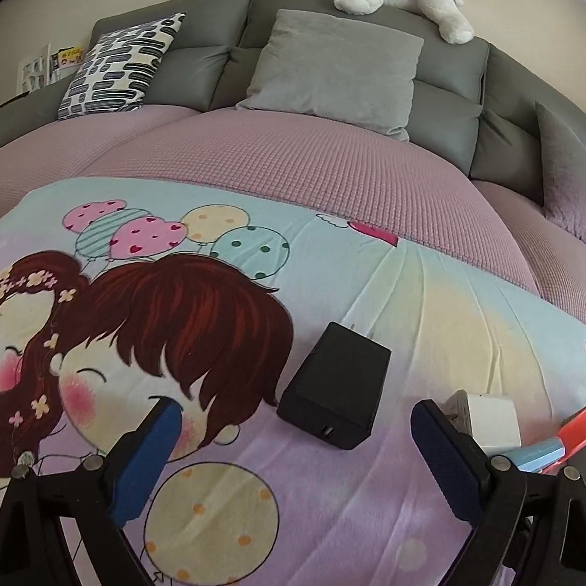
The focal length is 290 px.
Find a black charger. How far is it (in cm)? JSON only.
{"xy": [336, 385], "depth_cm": 12.4}
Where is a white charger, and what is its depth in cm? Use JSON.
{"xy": [488, 416], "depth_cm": 12.9}
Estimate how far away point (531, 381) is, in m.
0.173
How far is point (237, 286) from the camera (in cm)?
18.4
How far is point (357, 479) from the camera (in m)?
0.124
